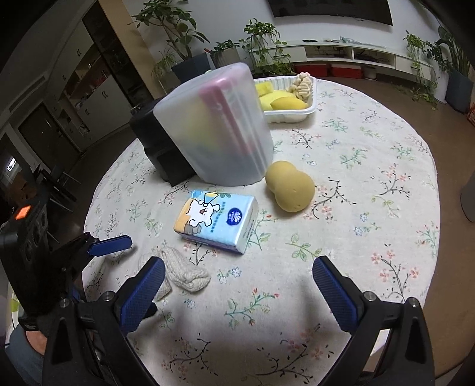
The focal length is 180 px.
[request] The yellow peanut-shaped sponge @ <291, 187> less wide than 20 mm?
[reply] No.
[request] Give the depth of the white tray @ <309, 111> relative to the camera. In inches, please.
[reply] Roughly 8.8 in.
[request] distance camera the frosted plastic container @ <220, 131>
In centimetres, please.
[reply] Roughly 16.2 cm.
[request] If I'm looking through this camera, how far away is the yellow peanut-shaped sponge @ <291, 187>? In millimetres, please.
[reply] Roughly 153 mm.
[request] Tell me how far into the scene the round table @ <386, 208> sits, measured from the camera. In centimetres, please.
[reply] Roughly 14.1 cm.
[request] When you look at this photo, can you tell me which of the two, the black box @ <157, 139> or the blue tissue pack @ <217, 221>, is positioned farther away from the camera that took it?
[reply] The black box.
